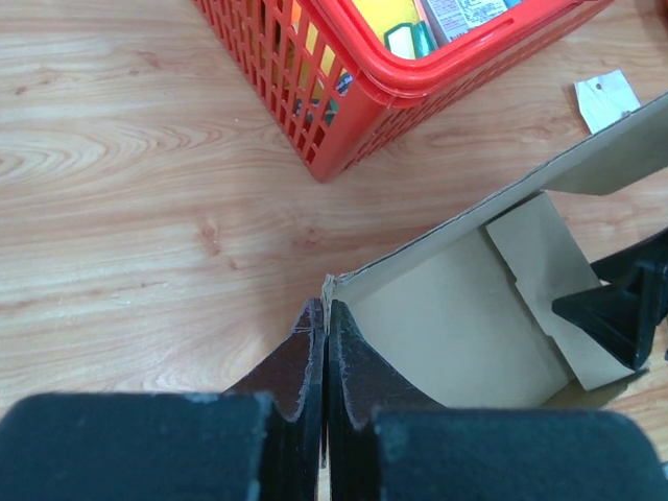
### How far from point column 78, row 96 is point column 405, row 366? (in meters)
~0.382 m

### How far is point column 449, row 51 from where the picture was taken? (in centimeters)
~20.0 cm

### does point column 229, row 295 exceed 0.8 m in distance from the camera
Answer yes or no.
No

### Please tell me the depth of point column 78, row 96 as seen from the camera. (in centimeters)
~40.1 cm

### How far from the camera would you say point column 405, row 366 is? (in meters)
~0.409 m

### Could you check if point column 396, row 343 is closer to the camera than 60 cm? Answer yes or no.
Yes

